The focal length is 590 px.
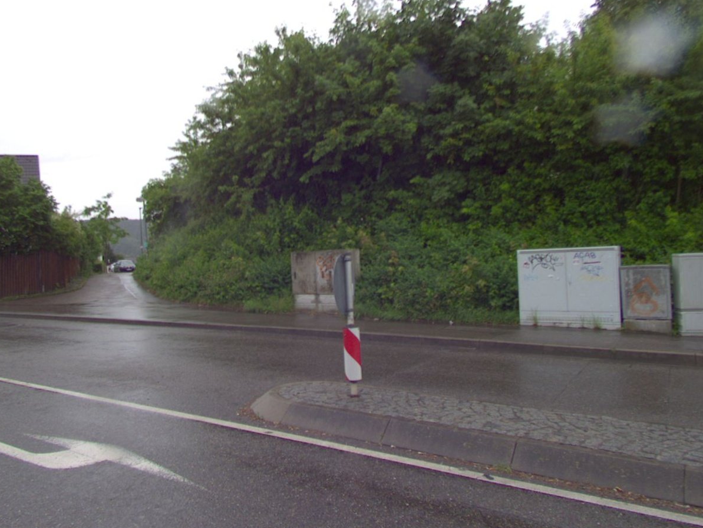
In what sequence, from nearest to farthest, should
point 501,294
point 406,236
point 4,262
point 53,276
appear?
point 501,294, point 406,236, point 4,262, point 53,276

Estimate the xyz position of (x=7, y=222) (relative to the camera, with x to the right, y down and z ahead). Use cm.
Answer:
(-1299, -152, 2063)

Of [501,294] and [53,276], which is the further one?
[53,276]

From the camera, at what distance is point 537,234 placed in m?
15.3

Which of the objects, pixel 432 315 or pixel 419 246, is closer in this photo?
pixel 432 315

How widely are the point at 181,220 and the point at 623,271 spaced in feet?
77.9

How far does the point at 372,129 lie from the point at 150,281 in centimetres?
1079

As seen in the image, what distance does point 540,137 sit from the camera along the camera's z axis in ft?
48.7

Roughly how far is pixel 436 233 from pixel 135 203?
17.5 m

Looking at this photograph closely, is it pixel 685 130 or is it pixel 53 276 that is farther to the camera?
pixel 53 276

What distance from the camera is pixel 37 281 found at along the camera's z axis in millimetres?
21916

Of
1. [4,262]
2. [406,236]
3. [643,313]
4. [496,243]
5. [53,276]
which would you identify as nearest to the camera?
[643,313]

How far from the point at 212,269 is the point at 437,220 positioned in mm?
7168

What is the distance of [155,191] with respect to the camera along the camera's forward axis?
108 ft

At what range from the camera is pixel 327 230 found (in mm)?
17296

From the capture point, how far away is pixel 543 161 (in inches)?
643

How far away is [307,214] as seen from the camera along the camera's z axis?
18248mm

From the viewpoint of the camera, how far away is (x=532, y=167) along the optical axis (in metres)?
15.7

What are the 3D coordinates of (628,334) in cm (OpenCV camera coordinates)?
(508, 127, 1193)

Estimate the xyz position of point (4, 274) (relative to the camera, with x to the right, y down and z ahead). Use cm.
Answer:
(-1339, 39, 2106)

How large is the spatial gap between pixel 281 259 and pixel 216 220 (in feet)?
22.5

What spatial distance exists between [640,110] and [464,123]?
3.81 meters

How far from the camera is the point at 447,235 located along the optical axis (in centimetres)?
1474
